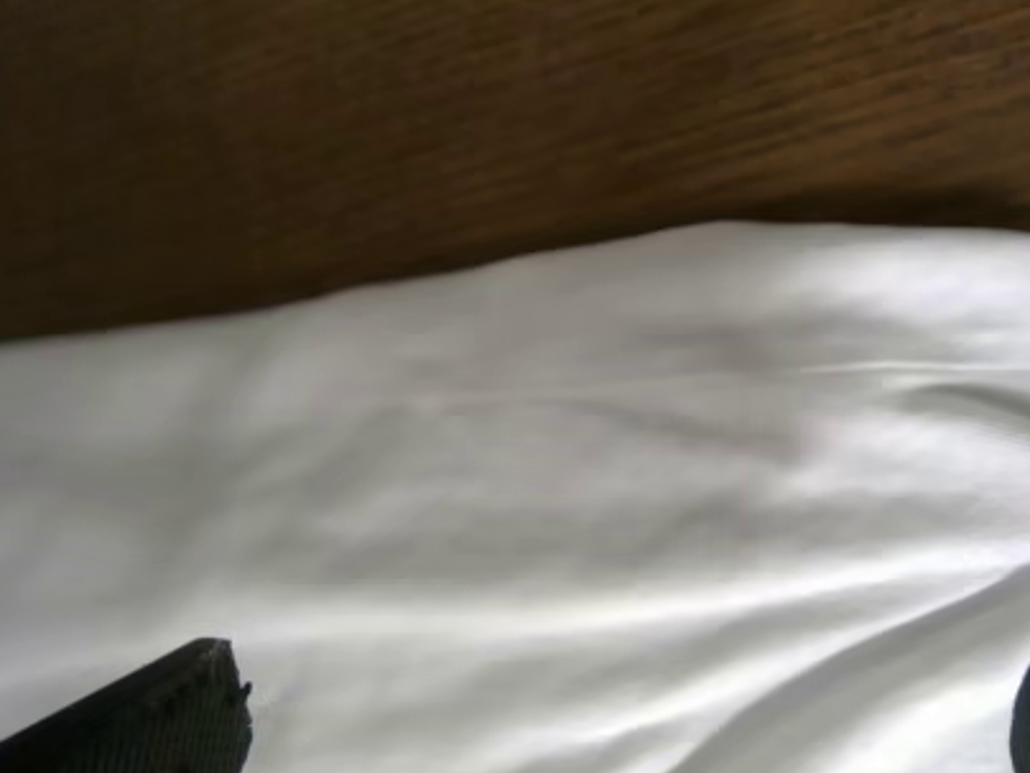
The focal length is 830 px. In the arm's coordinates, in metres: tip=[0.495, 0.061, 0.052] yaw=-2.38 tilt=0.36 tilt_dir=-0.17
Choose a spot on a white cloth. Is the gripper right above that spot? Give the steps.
White cloth: at (641, 521)
Spot straight below the gripper: (698, 534)
Offset right in the picture ≈ -0.011 m
Offset up in the picture ≈ 0.002 m
Picture right, in the arm's axes = (cos(yaw), sin(yaw)) = (cos(-2.38), sin(-2.38)) = (-0.724, -0.690)
Picture up, in the arm's axes = (-sin(yaw), cos(yaw)) = (0.690, -0.724)
Move = offset right · picture right + offset up · picture up = -0.011 · (-0.724, -0.690) + 0.002 · (0.690, -0.724) = (0.009, 0.006) m
Goal = tip + move = (0.495, 0.061) + (0.009, 0.006) = (0.504, 0.067) m
Distance to move = √(0.009² + 0.006²) = 0.011 m
Lined up (within 0.02 m)? 0.011 < 0.02, so yes
